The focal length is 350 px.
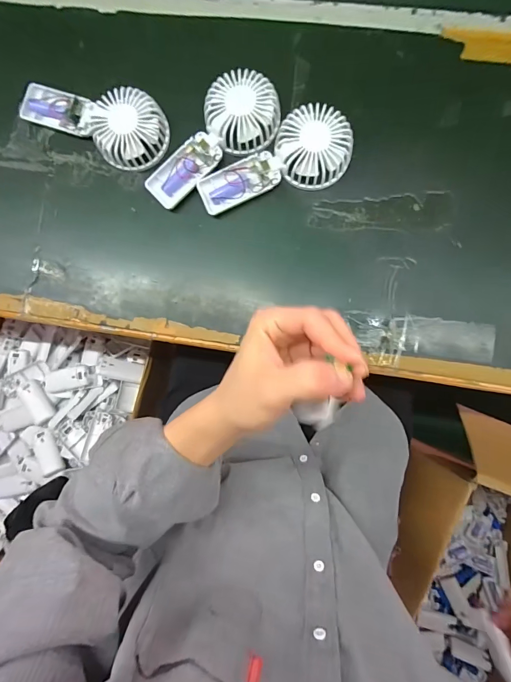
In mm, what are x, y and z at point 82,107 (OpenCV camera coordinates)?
(-209, -281, 422)

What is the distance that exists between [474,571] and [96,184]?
1204 millimetres

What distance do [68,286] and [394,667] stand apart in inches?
19.69

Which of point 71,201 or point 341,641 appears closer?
point 341,641

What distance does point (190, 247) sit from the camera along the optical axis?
1.390 feet

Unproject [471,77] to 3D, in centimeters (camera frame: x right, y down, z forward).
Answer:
(25.5, -31.1, 41.4)

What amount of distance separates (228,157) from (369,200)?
0.18 m

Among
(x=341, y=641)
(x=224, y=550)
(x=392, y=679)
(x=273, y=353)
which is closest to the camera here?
(x=273, y=353)

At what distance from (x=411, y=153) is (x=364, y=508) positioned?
43.6 cm

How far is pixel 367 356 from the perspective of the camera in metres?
0.41

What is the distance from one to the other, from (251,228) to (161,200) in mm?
113

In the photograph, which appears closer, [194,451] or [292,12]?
[194,451]

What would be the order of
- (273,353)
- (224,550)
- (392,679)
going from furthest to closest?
(224,550), (392,679), (273,353)

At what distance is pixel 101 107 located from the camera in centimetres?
41.0

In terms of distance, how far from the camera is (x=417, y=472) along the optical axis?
24.57 inches

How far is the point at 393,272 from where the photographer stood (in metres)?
0.41

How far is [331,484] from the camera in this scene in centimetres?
46.5

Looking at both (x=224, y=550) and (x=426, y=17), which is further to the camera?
(x=426, y=17)

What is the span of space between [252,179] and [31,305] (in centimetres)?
31.4

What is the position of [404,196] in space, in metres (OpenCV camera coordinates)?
(0.175, -0.170, 0.413)

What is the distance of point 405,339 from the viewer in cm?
41.0

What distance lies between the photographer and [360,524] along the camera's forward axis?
17.13 inches

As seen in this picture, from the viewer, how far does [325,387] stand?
0.21 metres
